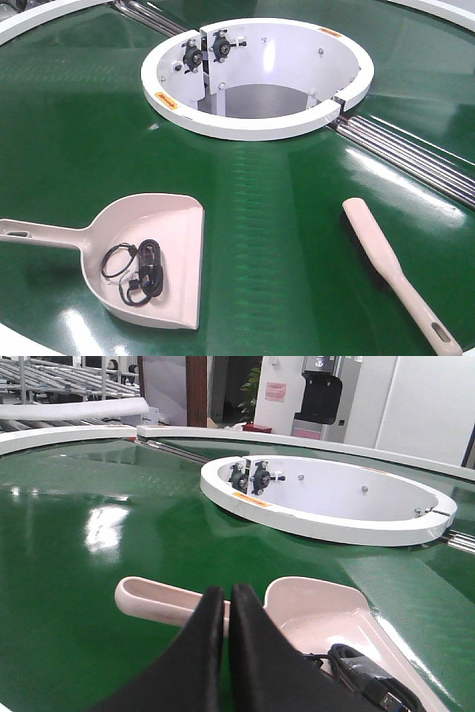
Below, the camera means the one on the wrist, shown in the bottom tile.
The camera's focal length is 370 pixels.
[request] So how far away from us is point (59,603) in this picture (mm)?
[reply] ~391 mm.
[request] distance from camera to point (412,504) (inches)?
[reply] ~38.1 in.
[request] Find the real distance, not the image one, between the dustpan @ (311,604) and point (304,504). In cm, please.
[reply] ~79.1 cm.
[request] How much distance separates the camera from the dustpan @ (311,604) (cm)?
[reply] ~41.5 cm.
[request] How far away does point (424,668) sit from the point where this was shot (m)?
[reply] ~0.367 m.
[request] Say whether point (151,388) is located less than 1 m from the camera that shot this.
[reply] Nope.
